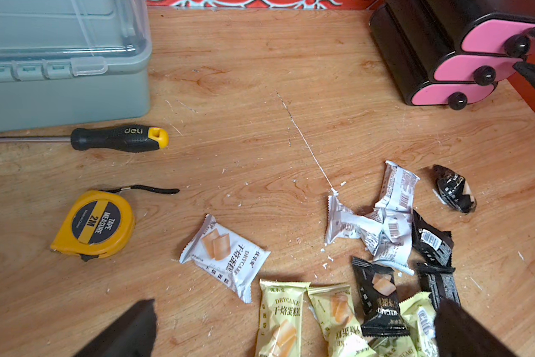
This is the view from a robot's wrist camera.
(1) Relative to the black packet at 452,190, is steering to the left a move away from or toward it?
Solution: Away from.
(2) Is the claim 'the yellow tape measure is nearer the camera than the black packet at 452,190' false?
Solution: No.
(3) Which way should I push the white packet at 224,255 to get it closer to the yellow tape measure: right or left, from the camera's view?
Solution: Left.
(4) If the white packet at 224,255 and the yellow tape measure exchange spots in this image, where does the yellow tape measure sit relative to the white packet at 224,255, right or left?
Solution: Right.
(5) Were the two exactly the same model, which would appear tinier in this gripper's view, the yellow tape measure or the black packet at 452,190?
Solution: The black packet.
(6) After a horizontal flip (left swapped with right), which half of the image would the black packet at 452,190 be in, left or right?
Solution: Left.
